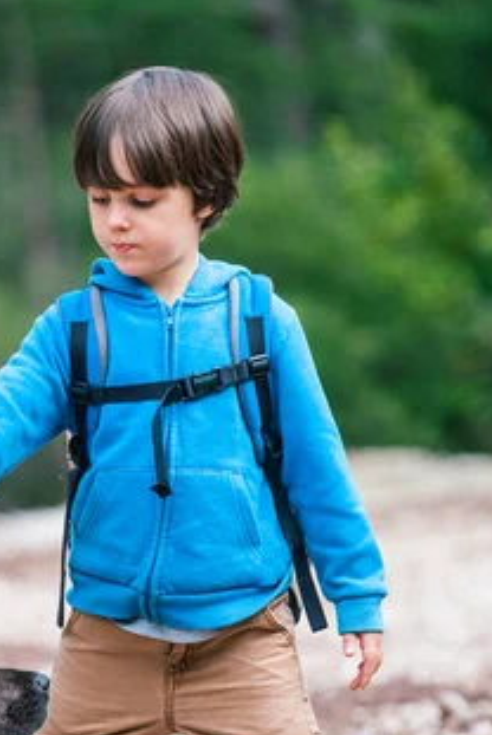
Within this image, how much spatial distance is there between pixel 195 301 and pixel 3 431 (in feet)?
1.64

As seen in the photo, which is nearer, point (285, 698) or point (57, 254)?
point (285, 698)

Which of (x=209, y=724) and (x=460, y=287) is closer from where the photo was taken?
(x=209, y=724)

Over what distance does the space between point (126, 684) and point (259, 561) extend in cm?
39

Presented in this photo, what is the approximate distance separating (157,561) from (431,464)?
2040 cm

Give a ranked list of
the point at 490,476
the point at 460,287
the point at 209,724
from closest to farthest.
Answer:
the point at 209,724
the point at 490,476
the point at 460,287

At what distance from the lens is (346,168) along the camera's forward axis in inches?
1443

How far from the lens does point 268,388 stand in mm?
4487

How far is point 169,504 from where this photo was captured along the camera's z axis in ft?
14.3

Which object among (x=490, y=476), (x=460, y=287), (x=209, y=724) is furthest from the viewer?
(x=460, y=287)

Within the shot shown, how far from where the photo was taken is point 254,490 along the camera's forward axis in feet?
14.5

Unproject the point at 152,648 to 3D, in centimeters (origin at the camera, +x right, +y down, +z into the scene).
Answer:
(-20, 60, 441)

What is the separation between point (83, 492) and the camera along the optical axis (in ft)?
14.7

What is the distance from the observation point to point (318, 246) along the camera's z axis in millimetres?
36430

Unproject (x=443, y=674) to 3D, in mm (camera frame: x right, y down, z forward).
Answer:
(933, 1453, 9792)

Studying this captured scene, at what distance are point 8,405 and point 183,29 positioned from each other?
35.9m

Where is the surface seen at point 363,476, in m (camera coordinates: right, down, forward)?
(1.33, 1.24, 23.54)

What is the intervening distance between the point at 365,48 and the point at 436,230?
7.54 m

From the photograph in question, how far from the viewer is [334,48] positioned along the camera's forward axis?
42.2m

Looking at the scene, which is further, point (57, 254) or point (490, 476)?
point (57, 254)

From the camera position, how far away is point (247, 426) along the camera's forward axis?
4.47 m

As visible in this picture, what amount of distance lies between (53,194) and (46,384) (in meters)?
34.3

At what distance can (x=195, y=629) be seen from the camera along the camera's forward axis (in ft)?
14.3
